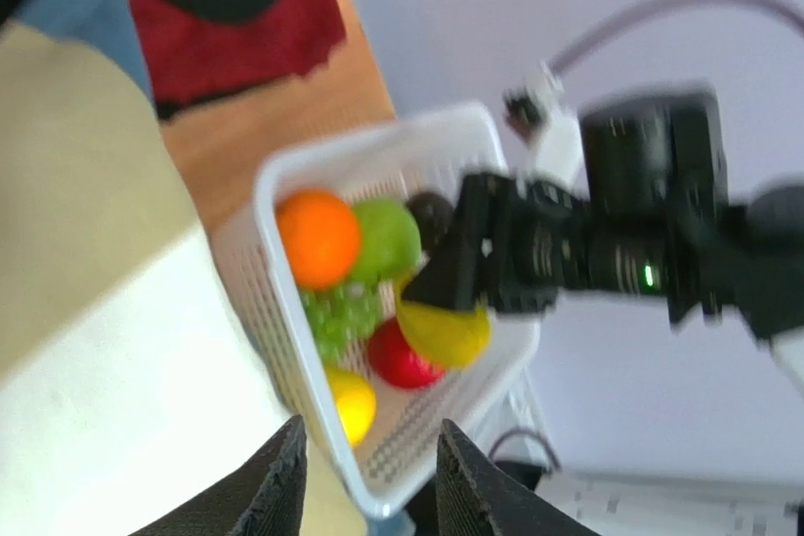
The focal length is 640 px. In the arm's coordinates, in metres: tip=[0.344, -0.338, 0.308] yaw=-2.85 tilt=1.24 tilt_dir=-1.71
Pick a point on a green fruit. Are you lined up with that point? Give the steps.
Green fruit: pixel (389, 256)
Going straight down, the gripper lands at: (91, 437)
Offset right in the picture: about 0.287 m
Offset up in the picture: about 0.160 m
Picture right, in the arm's axes = (cos(yaw), sin(yaw)) = (cos(-2.85), sin(-2.85)) = (-0.958, -0.287)
Picture up, in the arm's axes = (-sin(yaw), cos(yaw)) = (0.287, -0.958)
Move = offset right * picture right + offset up * picture up = 0.287 * (-0.958, -0.287) + 0.160 * (0.287, -0.958) = (-0.229, -0.236) m
Goal = tip + move = (0.344, -0.338) + (-0.229, -0.236) = (0.115, -0.574) m
Distance to move = sqrt((-0.229)^2 + (-0.236)^2) = 0.329 m
Lined up (within 0.02 m)? 0.329 >= 0.02, so no
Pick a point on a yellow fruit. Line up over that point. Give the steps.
Yellow fruit: pixel (445, 334)
Going straight down, the gripper lands at: (91, 437)
Offset right in the picture: about 0.291 m
Offset up in the picture: about 0.088 m
Picture right, in the arm's axes = (cos(yaw), sin(yaw)) = (cos(-2.85), sin(-2.85)) = (-0.958, -0.287)
Picture up, in the arm's axes = (-sin(yaw), cos(yaw)) = (0.287, -0.958)
Move = offset right * picture right + offset up * picture up = 0.291 * (-0.958, -0.287) + 0.088 * (0.287, -0.958) = (-0.254, -0.168) m
Goal = tip + move = (0.344, -0.338) + (-0.254, -0.168) = (0.090, -0.506) m
Distance to move = sqrt((-0.254)^2 + (-0.168)^2) = 0.305 m
Lined up before moving (within 0.02 m)? 0.305 >= 0.02, so no
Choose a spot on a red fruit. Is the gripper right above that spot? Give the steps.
Red fruit: pixel (406, 371)
Going straight down, the gripper lands at: (91, 437)
Offset right in the picture: about 0.337 m
Offset up in the picture: about 0.070 m
Picture right, in the arm's axes = (cos(yaw), sin(yaw)) = (cos(-2.85), sin(-2.85)) = (-0.958, -0.287)
Picture up, in the arm's axes = (-sin(yaw), cos(yaw)) = (0.287, -0.958)
Move = offset right * picture right + offset up * picture up = 0.337 * (-0.958, -0.287) + 0.070 * (0.287, -0.958) = (-0.303, -0.164) m
Goal = tip + move = (0.344, -0.338) + (-0.303, -0.164) = (0.041, -0.502) m
Distance to move = sqrt((-0.303)^2 + (-0.164)^2) = 0.345 m
Lined up (within 0.02 m)? 0.345 >= 0.02, so no
